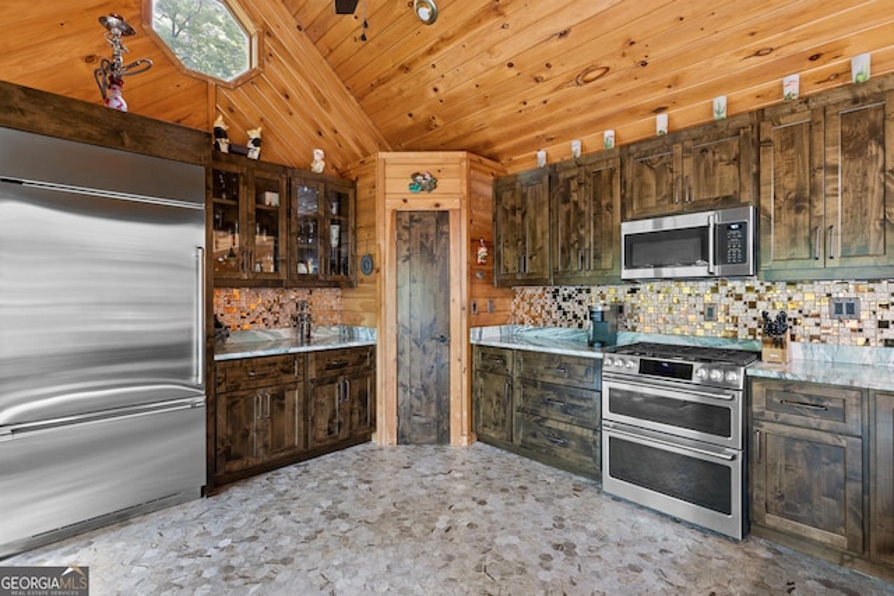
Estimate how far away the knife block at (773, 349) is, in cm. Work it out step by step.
Endpoints: (774, 337), (774, 363)
Real size ≈ 15.4 cm
Size in pixels = 363 - 337 = 26 px
Focal length ≈ 430 px
Distance from the camera = focal length · real size / size in pixels = 430 · 15.4 / 26 = 254.7 cm
